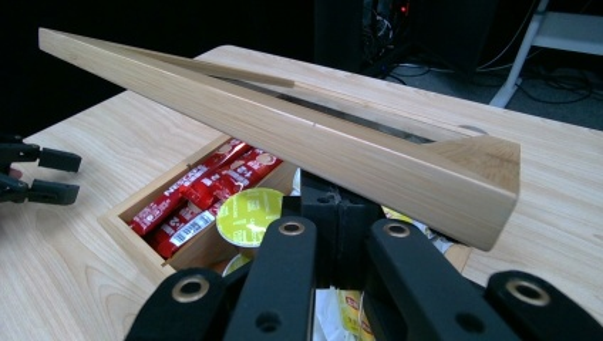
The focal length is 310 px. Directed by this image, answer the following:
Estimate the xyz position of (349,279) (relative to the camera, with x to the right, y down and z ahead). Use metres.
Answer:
(0.013, 0.029, 0.082)

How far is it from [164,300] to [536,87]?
6.710ft

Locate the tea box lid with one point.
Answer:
[285,134]

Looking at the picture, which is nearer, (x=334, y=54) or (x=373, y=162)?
(x=373, y=162)

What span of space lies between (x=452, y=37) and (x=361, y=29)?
0.46m

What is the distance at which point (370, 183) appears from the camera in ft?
0.26

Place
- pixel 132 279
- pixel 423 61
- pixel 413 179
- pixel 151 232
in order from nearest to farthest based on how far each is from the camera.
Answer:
1. pixel 413 179
2. pixel 151 232
3. pixel 132 279
4. pixel 423 61

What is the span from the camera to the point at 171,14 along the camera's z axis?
3.221 feet

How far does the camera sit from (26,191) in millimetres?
302

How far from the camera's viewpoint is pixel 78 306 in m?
0.26

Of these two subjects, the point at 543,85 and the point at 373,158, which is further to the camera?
the point at 543,85

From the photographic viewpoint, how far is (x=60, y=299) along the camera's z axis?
0.881ft

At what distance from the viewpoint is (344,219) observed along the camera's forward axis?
78 mm

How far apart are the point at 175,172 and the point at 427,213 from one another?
9.27 inches

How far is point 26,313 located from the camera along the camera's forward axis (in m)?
0.26

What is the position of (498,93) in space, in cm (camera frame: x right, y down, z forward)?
(99.1, -38.8, 154.1)

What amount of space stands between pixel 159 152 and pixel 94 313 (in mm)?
216

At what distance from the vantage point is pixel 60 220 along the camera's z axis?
339 millimetres
